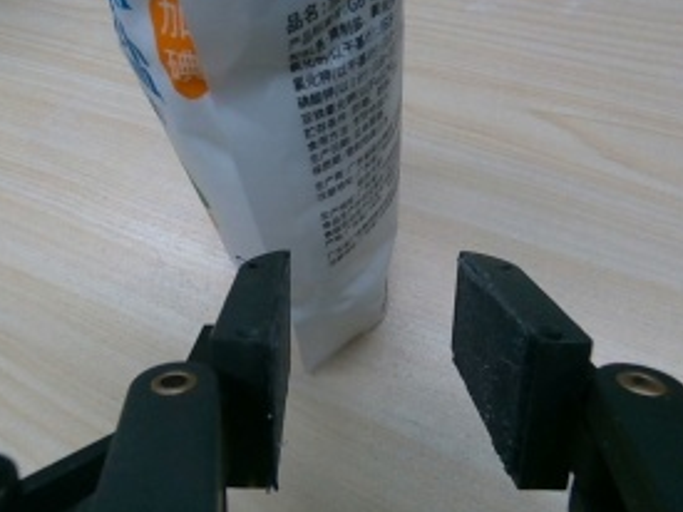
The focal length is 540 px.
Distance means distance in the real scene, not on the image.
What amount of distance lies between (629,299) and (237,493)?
0.448ft

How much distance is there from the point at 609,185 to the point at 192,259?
15.7 centimetres

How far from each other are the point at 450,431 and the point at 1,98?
250 mm

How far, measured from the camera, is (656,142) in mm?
216

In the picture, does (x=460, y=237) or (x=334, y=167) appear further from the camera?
(x=460, y=237)

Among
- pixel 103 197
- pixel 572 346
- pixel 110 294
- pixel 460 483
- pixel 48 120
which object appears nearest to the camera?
pixel 572 346

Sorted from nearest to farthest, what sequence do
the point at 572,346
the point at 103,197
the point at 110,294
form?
the point at 572,346 → the point at 110,294 → the point at 103,197

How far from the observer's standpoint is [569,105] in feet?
0.756

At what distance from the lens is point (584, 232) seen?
0.632 ft

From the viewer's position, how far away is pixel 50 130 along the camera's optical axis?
237 millimetres

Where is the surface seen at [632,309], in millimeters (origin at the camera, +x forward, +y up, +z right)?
(175, -17, 93)

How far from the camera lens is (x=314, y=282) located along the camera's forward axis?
131mm

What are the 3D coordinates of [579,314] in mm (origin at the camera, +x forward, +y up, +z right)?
(175, -19, 77)

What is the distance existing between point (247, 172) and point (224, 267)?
0.097 meters

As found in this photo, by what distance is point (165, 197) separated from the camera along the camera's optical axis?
0.211m

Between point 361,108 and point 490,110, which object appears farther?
point 490,110

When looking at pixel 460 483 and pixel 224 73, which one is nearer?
pixel 224 73

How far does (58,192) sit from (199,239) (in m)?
0.067

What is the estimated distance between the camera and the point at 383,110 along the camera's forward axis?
107mm

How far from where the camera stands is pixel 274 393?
7.4 centimetres

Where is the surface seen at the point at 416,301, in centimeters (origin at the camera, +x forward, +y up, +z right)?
(18.0, -1.5, 2.5)

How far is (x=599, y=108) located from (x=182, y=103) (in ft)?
0.645

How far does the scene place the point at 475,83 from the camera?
0.241 m
